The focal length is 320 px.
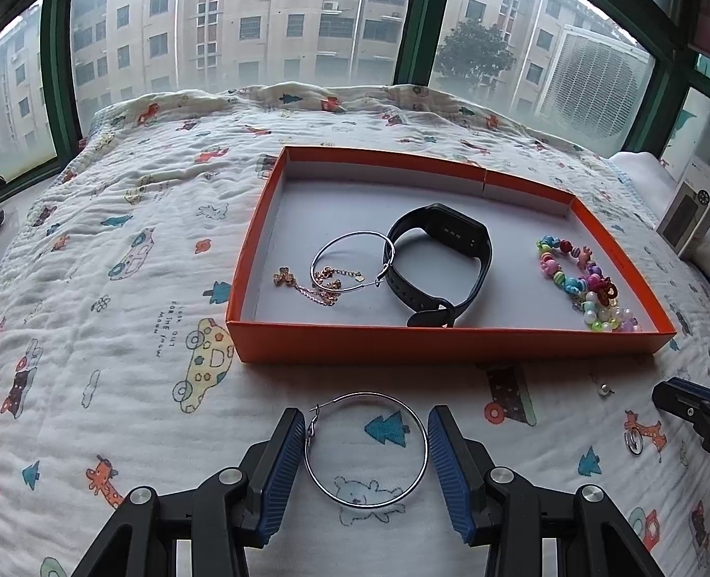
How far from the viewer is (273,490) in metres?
0.07

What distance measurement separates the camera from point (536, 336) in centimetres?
13.3

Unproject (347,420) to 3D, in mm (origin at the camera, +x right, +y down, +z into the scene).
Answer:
(-3, 55, 126)

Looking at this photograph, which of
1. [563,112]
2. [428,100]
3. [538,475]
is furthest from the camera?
[563,112]

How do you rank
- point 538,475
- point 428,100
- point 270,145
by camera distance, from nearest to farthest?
point 538,475
point 270,145
point 428,100

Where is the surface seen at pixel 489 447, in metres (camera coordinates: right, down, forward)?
(0.060, 0.069, 0.120)

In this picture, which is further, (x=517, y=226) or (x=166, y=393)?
(x=517, y=226)

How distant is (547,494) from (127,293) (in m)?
0.23

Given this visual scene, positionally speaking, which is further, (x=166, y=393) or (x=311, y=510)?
(x=166, y=393)

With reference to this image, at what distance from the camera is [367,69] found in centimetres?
43.5

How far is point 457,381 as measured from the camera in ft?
0.47

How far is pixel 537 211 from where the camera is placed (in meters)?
0.29

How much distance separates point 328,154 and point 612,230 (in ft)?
1.19

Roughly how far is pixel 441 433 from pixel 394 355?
0.152ft

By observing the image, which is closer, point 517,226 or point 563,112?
point 517,226

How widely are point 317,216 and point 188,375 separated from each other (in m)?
0.14

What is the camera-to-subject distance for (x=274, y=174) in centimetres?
21.9

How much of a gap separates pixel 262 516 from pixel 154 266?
0.586 ft

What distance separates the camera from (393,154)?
26.3cm

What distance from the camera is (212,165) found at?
0.28m

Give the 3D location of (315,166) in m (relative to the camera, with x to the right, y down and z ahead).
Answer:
(-0.035, -0.106, 0.262)

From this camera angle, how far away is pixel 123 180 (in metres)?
0.26

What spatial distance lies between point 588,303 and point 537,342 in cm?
9.0
